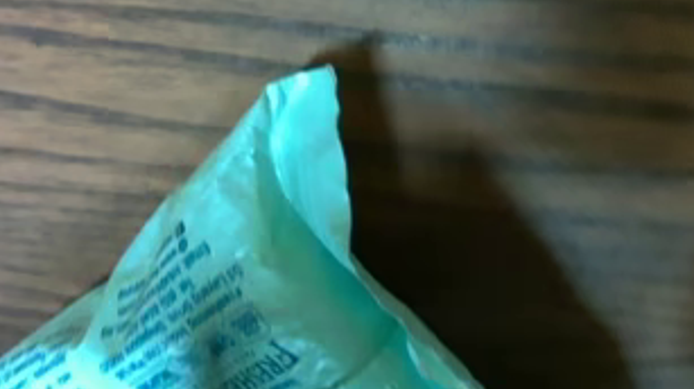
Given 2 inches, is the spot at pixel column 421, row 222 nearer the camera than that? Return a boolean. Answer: false
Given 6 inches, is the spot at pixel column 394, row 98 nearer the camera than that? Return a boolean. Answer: true
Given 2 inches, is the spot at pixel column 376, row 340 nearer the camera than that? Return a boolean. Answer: false
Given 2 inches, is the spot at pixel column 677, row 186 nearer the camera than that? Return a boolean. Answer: false
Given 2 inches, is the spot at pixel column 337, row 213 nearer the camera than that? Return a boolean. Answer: false
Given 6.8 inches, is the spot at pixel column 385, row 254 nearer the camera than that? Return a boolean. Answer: true
